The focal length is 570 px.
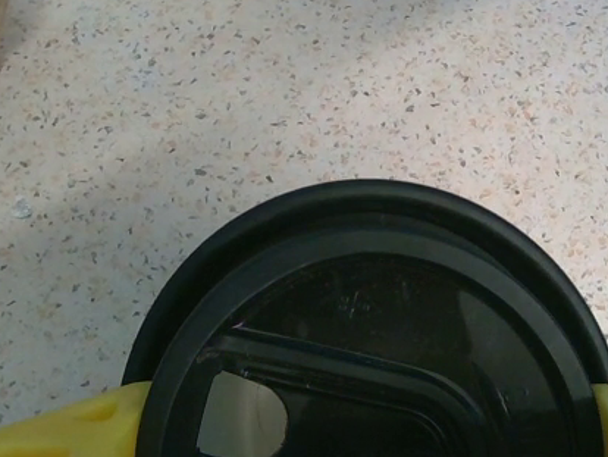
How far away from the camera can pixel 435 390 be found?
0.269 feet

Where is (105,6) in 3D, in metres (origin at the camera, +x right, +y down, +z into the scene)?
(-0.092, -0.103, 0.272)

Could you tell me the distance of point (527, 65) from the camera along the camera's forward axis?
0.860 feet

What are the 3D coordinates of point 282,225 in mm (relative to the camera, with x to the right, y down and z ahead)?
(-3, -1, 97)

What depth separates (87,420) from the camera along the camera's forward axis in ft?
0.27

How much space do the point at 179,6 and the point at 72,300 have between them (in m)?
0.14

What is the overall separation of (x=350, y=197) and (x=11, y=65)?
22.7cm

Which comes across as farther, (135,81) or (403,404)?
(135,81)

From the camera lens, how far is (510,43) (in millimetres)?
266

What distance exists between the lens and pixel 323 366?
8.3cm

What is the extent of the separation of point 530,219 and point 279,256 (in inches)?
7.40

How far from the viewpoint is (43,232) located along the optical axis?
0.799 ft

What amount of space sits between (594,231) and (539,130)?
5.2 cm

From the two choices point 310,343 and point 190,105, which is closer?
point 310,343

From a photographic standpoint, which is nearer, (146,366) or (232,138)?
(146,366)

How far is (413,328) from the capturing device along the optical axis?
0.277ft

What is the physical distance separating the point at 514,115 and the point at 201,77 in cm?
14.4

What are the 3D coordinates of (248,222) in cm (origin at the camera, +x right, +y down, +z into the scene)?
(-0.9, -0.1, 9.8)

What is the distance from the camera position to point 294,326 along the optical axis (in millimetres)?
86

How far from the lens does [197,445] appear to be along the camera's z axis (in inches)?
3.30

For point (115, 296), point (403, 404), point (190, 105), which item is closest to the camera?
point (403, 404)

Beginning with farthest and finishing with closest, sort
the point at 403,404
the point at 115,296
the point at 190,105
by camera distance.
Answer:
the point at 190,105, the point at 115,296, the point at 403,404

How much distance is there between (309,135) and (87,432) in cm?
19.0
